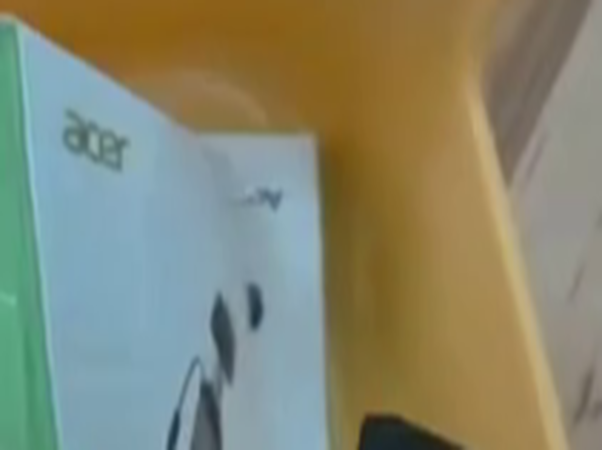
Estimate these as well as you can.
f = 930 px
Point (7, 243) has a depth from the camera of 8.6 cm.
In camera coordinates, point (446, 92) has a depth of 16.8 cm.
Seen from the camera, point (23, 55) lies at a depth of 8.8 cm.
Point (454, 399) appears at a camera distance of 18.2 cm.
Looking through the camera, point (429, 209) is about 17.8 cm away.
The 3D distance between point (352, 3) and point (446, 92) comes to 2.3 cm.
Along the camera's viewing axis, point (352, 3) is 17.3 cm out.
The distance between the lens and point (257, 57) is 19.3 cm.
